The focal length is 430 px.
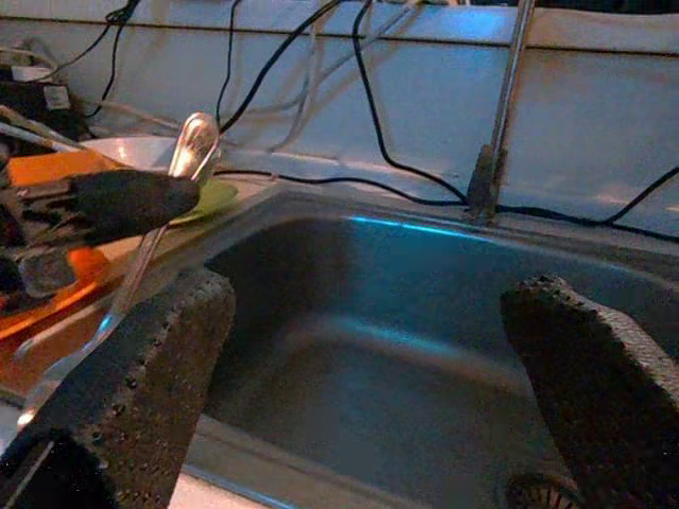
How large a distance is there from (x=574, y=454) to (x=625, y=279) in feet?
1.42

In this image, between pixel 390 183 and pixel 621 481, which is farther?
pixel 390 183

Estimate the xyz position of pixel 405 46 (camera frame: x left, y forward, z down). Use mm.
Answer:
(-80, 510, -243)

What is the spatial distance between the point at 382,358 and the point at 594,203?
32.4 cm

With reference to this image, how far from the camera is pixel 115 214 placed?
177 millimetres

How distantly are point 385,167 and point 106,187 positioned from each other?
1.463 ft

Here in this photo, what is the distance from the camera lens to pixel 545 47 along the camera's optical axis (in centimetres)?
46.3

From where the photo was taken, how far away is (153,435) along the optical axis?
66 mm

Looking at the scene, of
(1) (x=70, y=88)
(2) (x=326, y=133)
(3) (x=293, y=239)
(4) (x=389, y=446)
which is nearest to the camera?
(4) (x=389, y=446)

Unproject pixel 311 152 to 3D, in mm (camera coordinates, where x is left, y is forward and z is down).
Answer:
(41, 618, -140)

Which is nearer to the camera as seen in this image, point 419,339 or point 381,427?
point 381,427

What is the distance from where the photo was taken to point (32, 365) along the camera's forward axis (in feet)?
0.79

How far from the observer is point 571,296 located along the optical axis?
0.08 metres

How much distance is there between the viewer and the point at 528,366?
0.303 feet

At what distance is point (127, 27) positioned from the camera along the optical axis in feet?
2.10

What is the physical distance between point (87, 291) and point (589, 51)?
1.745 ft

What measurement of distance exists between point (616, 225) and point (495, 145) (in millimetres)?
182

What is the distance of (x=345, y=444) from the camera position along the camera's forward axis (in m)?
0.42

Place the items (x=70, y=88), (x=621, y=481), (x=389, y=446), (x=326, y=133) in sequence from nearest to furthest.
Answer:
(x=621, y=481)
(x=389, y=446)
(x=326, y=133)
(x=70, y=88)

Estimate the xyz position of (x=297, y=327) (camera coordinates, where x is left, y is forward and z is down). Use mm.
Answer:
(53, 537, 100)

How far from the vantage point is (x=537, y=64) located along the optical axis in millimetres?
482

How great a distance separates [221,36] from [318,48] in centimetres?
14.6
